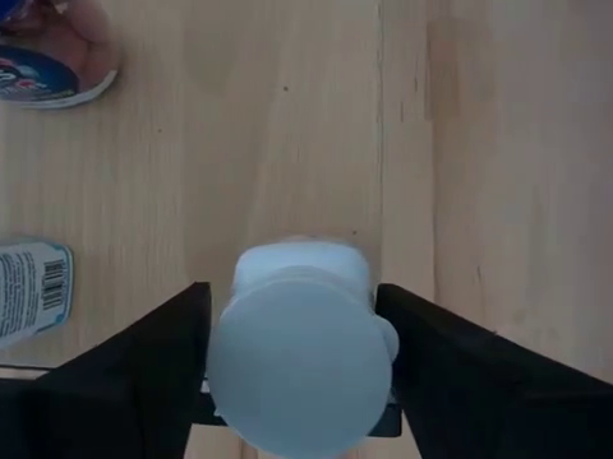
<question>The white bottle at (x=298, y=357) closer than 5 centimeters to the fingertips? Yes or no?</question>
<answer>Yes.</answer>
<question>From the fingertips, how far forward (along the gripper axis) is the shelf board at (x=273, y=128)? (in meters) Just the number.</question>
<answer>0.074</answer>
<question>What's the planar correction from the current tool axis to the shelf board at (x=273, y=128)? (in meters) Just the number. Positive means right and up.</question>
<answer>-0.006, 0.038</answer>
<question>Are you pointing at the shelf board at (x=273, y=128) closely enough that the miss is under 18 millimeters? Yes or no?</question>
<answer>No.</answer>
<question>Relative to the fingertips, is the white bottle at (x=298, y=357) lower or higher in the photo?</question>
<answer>Lower.</answer>
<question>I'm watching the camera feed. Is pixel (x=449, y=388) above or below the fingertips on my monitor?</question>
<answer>Below.</answer>
